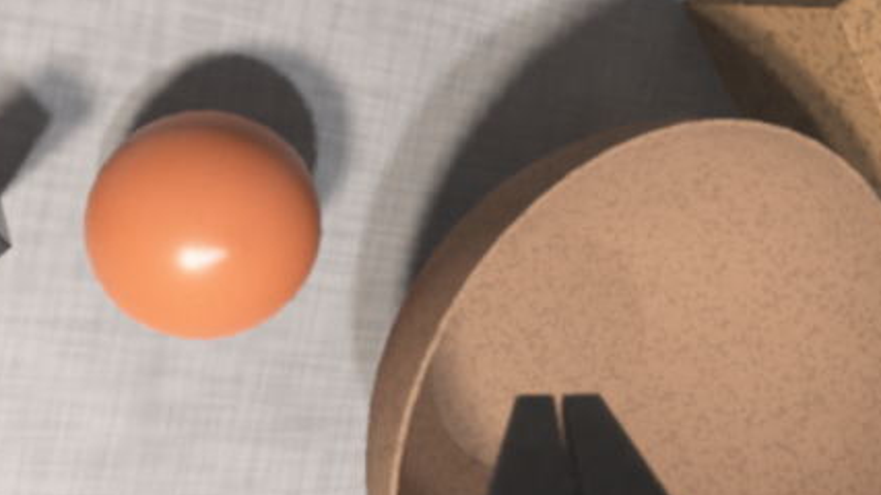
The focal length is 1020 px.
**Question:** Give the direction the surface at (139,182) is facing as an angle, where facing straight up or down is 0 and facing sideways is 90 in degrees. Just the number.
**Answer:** 56

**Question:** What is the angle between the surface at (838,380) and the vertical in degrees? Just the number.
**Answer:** 20

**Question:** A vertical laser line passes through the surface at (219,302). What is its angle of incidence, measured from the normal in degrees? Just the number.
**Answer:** 28

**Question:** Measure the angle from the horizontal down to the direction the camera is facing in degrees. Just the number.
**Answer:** 62

